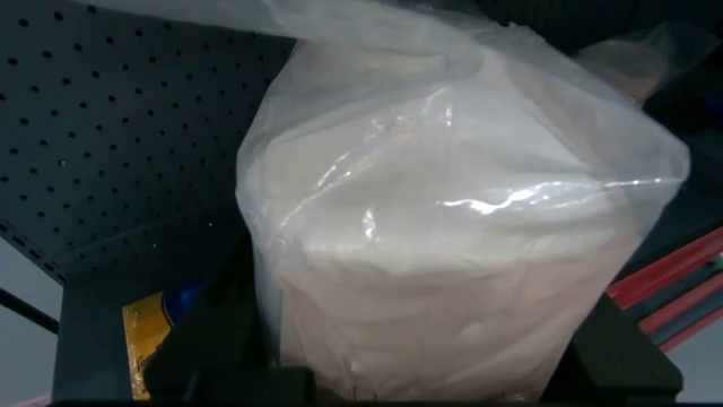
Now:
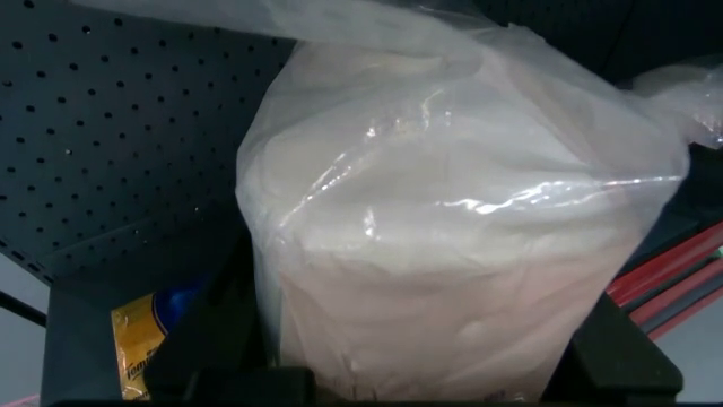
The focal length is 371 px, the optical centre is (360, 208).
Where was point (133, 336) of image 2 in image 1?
[143, 331]
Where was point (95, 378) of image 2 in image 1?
[105, 373]
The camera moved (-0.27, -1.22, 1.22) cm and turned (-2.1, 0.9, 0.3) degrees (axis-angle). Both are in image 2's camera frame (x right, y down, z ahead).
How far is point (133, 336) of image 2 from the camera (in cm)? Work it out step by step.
Match in image 1: (143, 331)
Lens distortion: small
With the camera's turn undone = (143, 331) rotated by (2.1, -0.9, -0.3) degrees = (138, 318)
Parallax in y = 318 - 336 = -18 px
Pixels from centre = 318 - 208 = 110 px
Depth = (focal length · move down - pixels from centre · move ahead) / parallax = (371 · (-1.22) - 110 · 1.22) / (-18) = (-452.62 - 134.2) / (-18) = -586.82 / (-18) = 32.6 cm
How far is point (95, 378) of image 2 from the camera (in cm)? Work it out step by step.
Match in image 1: (105, 373)
Lens distortion: small
With the camera's turn undone = (105, 373) rotated by (2.1, -0.9, -0.3) degrees = (101, 360)
Parallax in y = 360 - 378 = -18 px
Pixels from centre = 360 - 208 = 152 px
Depth = (focal length · move down - pixels from centre · move ahead) / parallax = (371 · (-1.22) - 152 · 1.22) / (-18) = (-452.62 - 185.44) / (-18) = -638.06 / (-18) = 35.4 cm
